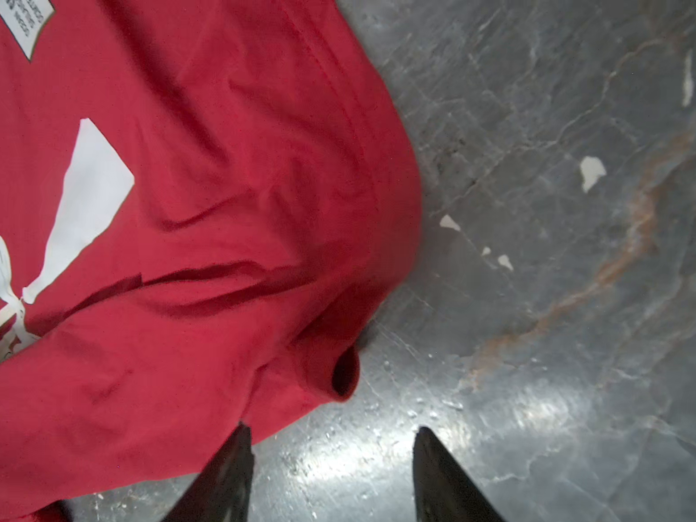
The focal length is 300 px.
The gap from the gripper tips to the small rolled cuff located at (343, 375) is around 0.04 metres.
